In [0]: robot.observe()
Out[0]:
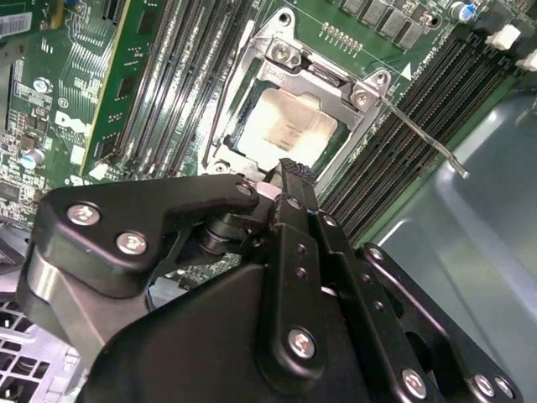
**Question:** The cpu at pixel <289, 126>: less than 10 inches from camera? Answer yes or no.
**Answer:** yes

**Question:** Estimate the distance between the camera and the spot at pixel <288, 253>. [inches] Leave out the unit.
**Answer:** 3.4

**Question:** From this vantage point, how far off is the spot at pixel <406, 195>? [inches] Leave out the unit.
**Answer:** 8.1

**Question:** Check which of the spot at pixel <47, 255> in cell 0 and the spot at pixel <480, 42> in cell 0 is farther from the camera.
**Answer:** spot at pixel <480, 42> in cell 0

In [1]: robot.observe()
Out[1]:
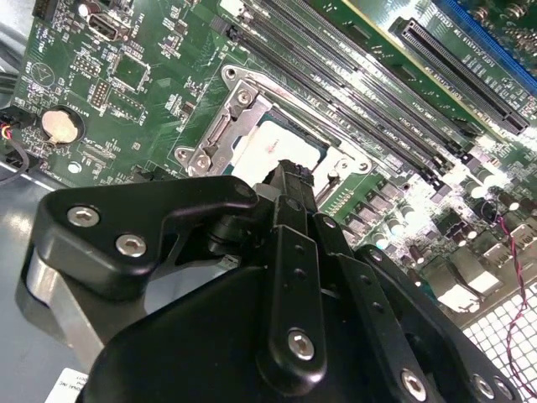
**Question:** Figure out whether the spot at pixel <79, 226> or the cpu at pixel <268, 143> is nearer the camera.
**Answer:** spot at pixel <79, 226>

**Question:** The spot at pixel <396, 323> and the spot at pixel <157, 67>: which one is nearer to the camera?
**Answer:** spot at pixel <396, 323>

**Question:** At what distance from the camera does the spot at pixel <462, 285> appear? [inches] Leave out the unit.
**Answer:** 8.3

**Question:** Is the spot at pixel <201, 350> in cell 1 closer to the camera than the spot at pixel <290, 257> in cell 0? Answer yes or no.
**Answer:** yes

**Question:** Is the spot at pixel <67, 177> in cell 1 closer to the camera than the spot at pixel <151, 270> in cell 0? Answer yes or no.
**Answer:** no

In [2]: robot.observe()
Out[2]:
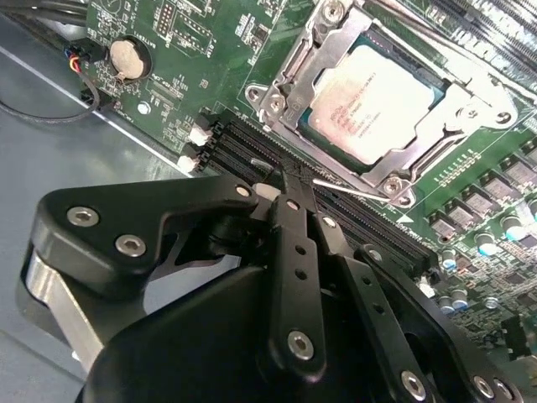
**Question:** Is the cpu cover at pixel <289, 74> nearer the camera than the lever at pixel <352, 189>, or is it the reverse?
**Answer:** cpu cover

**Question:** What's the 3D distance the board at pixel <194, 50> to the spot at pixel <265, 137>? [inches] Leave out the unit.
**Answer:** 2.2

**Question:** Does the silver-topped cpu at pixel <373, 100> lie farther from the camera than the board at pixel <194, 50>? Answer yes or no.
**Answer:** no

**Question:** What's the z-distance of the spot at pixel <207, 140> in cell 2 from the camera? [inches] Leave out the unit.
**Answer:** 6.7

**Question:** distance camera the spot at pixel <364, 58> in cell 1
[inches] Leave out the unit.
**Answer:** 6.6

